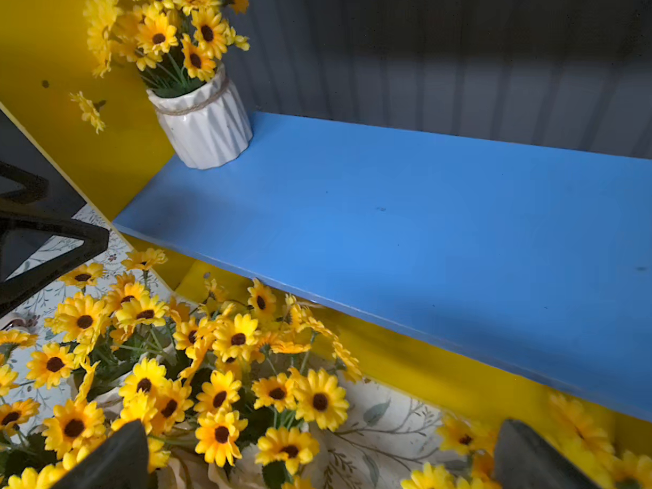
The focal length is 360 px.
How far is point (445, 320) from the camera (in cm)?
25.5
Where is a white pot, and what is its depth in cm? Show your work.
Position in the image: (202, 118)
Endpoints: (167, 134), (242, 103)
Apparent span = sqrt((242 - 167)^2 + (134 - 103)^2) = 81 px
Real span ≈ 8.6 cm
Depth = focal length * real span / apparent span = 360 * 8.6 / 81 = 38.2 cm
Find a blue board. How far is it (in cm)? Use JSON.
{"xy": [525, 256], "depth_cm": 27.6}
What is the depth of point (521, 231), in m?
0.290
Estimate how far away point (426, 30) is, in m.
0.494
